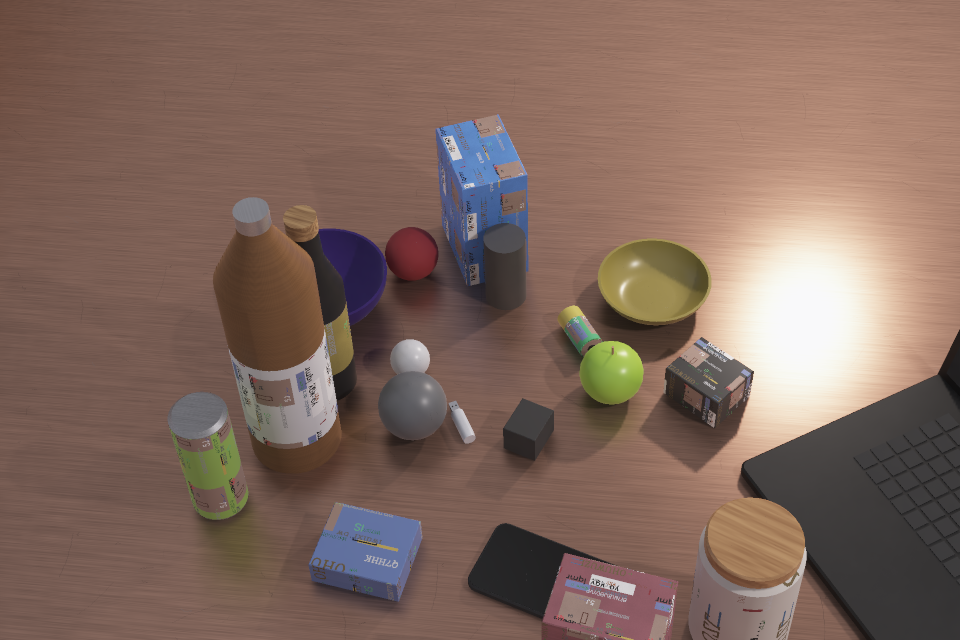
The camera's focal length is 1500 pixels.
Pixel (304, 531) and the ball at (411, 253) are 0.3 m apart.
The block at (528, 429) and the bottle at (277, 343) are 0.3 m apart.
Pixel (351, 249) and the bowl at (654, 281) are 0.3 m apart.
